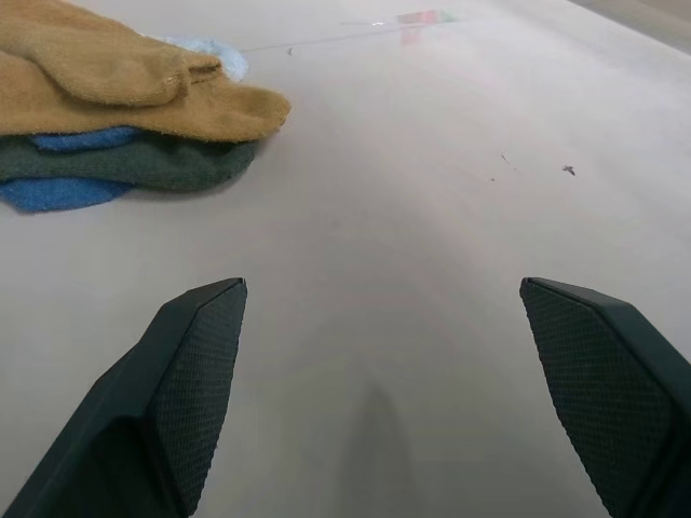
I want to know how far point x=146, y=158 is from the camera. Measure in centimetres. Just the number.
20.4

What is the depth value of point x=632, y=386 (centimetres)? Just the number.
6.4

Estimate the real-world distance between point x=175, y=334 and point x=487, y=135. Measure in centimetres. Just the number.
23.9

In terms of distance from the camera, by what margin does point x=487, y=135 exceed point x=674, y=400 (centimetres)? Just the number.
20.1

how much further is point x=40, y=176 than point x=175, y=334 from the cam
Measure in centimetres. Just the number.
12.6

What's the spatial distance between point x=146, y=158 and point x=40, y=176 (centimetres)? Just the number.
4.8

